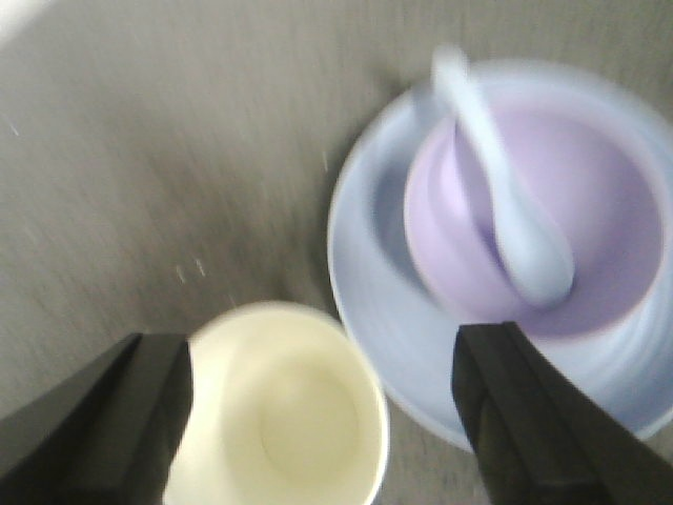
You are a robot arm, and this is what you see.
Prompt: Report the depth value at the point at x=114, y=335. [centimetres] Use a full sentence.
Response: The range from the camera to the point at x=114, y=335 is 34.6 cm.

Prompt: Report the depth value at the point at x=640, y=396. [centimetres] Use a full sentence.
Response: The range from the camera to the point at x=640, y=396 is 27.9 cm.

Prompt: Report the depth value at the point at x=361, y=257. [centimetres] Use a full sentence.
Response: The range from the camera to the point at x=361, y=257 is 31.6 cm.

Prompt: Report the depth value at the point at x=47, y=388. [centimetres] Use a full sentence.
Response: The range from the camera to the point at x=47, y=388 is 34.0 cm.

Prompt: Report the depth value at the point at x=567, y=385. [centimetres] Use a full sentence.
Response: The range from the camera to the point at x=567, y=385 is 8.8 cm.

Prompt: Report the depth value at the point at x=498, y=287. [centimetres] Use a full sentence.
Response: The range from the camera to the point at x=498, y=287 is 31.6 cm.

